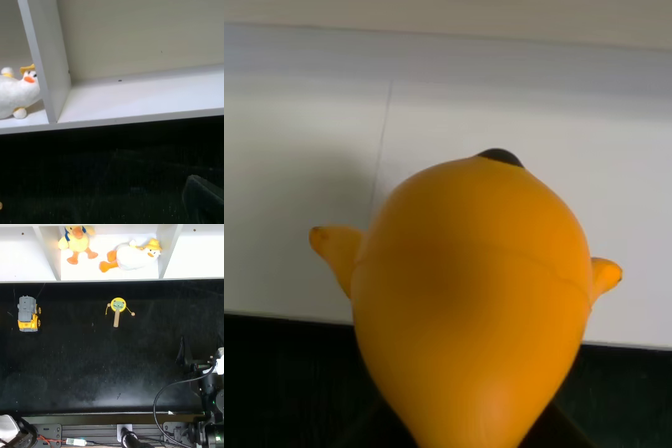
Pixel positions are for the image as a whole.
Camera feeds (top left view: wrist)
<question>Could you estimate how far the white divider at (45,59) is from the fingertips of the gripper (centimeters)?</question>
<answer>~23 cm</answer>
